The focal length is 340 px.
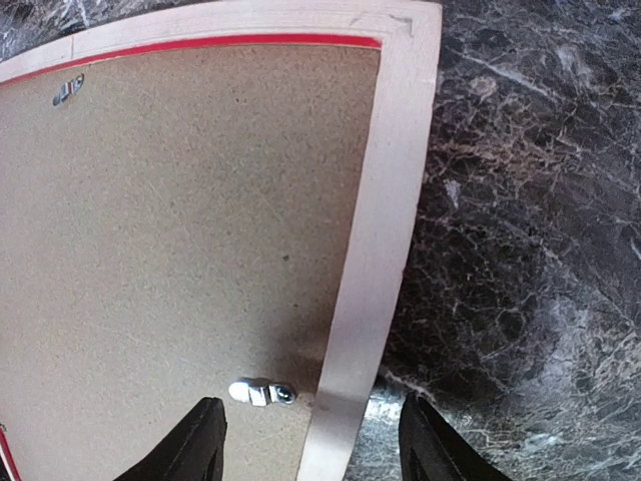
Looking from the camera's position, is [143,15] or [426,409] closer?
[426,409]

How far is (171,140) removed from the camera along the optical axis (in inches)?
4.64

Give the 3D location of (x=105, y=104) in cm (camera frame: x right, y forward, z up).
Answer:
(-9.2, 12.6, 6.1)

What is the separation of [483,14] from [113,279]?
6.96 inches

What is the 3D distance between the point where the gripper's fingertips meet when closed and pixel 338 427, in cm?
1.4

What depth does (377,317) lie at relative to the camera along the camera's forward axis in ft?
0.300

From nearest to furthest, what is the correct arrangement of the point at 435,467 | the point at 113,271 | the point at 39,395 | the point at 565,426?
the point at 435,467, the point at 565,426, the point at 113,271, the point at 39,395

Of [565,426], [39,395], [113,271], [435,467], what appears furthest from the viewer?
[39,395]

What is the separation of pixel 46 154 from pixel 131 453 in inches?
6.50

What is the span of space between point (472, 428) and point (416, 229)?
0.249 feet

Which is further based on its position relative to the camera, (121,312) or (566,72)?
(121,312)

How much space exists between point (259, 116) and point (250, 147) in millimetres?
11

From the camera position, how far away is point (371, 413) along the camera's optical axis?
0.371 feet

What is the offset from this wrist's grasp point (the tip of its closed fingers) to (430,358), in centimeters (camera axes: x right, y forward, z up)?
(3.9, 1.2, 1.3)

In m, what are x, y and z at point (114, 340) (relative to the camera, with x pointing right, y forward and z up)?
(-0.090, 0.135, -0.045)

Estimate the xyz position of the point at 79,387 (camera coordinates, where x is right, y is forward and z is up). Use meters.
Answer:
(-0.128, 0.148, -0.081)

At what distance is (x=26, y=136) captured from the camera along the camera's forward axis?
0.476ft

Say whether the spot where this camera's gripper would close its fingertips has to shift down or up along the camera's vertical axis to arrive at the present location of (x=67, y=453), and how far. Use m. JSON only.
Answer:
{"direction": "down", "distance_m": 0.096}

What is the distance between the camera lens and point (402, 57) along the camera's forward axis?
0.273 feet

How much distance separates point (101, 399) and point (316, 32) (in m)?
0.191

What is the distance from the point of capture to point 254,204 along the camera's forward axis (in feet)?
0.366

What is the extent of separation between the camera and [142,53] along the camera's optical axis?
0.386 ft

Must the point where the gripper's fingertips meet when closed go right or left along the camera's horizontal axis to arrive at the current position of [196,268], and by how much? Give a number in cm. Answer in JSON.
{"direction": "left", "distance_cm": 4.2}

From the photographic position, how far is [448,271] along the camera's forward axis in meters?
0.102

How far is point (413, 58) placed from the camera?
82 millimetres

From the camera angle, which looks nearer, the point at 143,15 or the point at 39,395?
the point at 143,15

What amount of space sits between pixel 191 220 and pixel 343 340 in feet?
0.220
